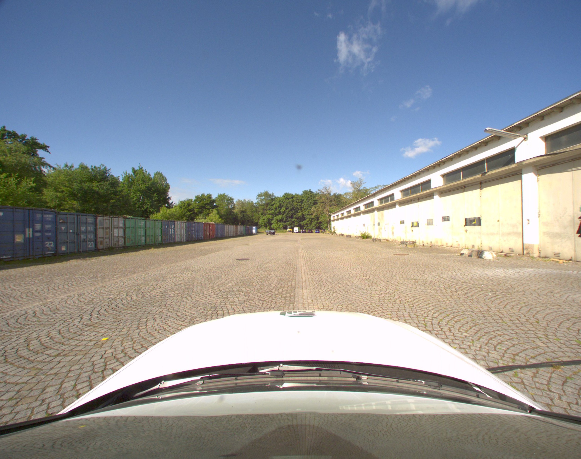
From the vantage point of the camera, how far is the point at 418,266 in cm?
774

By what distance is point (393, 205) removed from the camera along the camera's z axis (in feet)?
73.3

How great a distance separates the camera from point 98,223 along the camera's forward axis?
15.1m

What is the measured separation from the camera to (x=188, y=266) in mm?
9188

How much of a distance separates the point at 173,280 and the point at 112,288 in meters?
1.42

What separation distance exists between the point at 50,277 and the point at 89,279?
57.6 inches

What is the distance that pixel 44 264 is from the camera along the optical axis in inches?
382

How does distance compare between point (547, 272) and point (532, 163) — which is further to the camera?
point (532, 163)

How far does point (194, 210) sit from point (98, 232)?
210 feet

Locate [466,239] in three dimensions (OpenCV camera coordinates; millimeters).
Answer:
(10002, 656, 12633)

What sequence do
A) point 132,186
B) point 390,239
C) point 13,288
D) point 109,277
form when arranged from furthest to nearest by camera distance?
point 132,186 → point 390,239 → point 109,277 → point 13,288

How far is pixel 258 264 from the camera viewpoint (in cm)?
932

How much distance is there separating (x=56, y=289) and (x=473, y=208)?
702 inches

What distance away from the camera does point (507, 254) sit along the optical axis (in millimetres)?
10031

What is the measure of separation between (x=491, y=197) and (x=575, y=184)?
333 cm

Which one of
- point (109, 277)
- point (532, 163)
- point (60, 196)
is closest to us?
point (109, 277)

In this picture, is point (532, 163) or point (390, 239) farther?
point (390, 239)

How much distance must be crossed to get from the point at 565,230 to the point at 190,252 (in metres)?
18.5

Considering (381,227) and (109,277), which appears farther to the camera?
(381,227)

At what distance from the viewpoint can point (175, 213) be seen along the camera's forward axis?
1341 inches

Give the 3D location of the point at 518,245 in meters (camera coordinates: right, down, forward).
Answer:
(9.92, 0.75, 9.64)

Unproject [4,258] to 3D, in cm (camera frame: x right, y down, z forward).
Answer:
(-1362, 142, 1019)

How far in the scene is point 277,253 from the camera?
1404 cm
